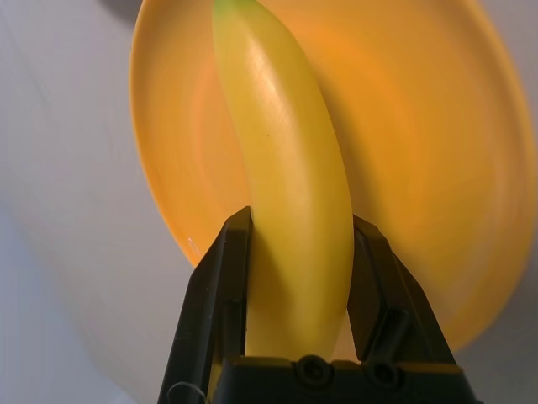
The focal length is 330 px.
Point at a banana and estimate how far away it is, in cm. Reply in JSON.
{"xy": [286, 177], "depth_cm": 9.1}
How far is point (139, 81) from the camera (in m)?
0.17
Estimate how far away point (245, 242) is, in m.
0.10
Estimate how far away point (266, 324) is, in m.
0.10
